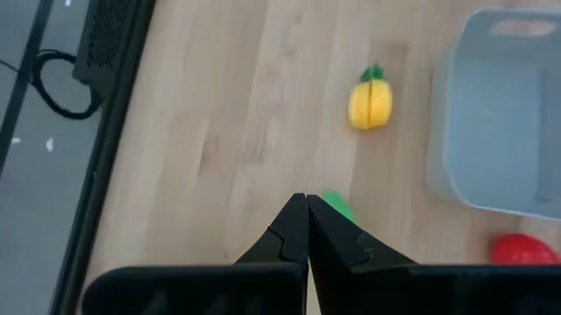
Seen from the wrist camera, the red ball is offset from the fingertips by 225 millimetres to the right.
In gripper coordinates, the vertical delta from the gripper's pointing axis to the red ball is 125 millimetres down.
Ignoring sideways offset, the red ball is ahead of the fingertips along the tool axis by 138 millimetres.
